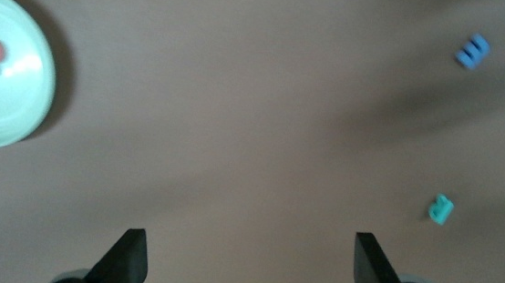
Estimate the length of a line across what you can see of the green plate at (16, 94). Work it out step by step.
Actual size ≈ 16.4 cm
Edges: (16, 4), (16, 141)
Apparent size = 141 − 4 = 137 px
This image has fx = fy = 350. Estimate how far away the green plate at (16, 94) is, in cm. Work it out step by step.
Depth = focal length × actual size ÷ apparent size = 350 × 16.4 ÷ 137 = 41.9 cm
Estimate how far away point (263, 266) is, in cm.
50.5
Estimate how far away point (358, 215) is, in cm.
49.3
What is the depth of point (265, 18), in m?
0.434
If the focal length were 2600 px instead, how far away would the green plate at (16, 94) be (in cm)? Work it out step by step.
Depth = focal length × actual size ÷ apparent size = 2600 × 16.4 ÷ 137 = 311.2 cm
